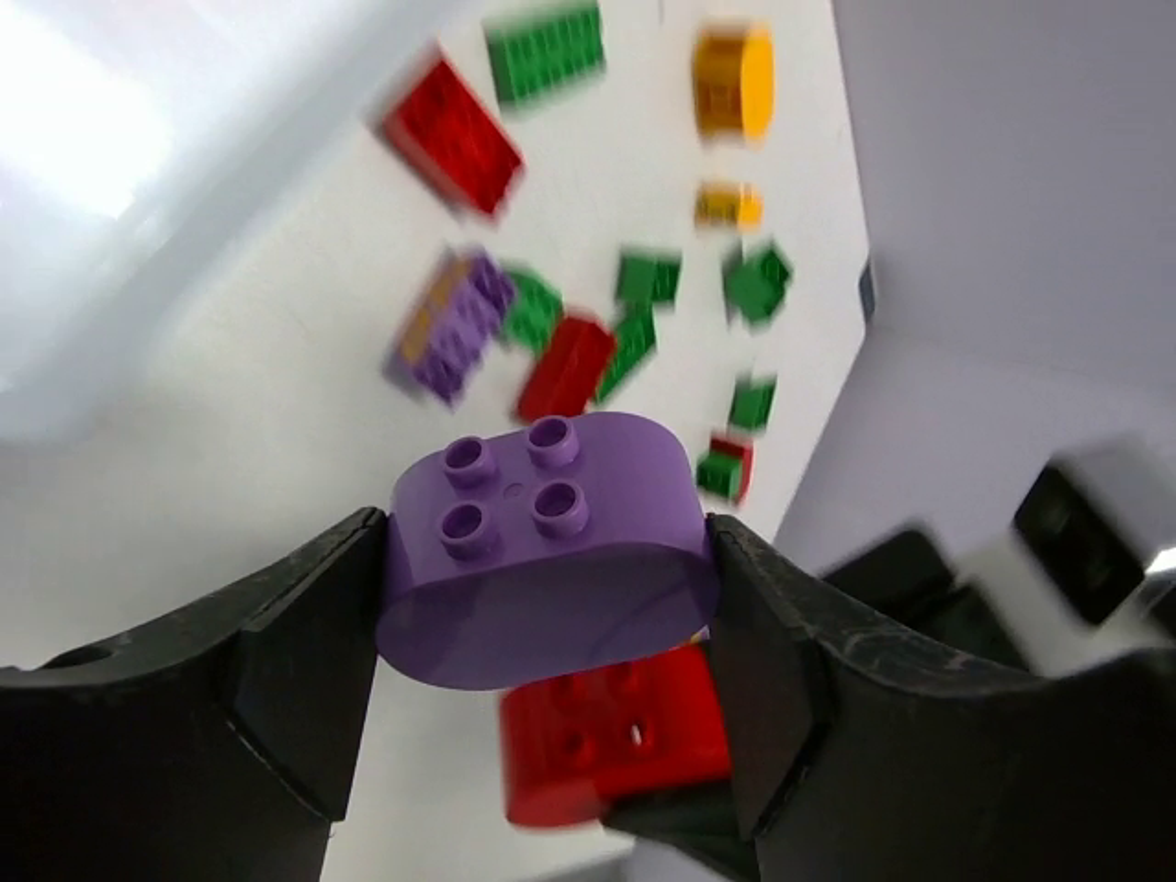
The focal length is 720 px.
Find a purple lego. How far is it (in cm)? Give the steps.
Pixel: (548, 550)
Endpoints: (384, 585), (701, 512)
Span in pixels = sqrt((701 - 384)**2 + (585 - 512)**2) = 325 px
Actual span ~ 5.7 cm
Depth = focal length * actual span / span in pixels = 720 * 5.7 / 325 = 12.6 cm
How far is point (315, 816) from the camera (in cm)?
10.3
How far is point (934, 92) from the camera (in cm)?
55.2
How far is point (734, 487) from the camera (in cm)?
59.4
